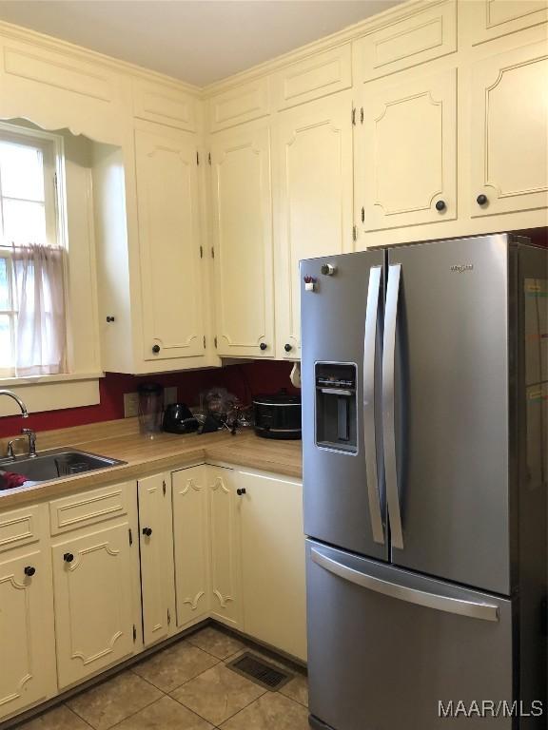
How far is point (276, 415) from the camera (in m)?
2.701
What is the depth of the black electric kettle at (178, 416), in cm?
292.8
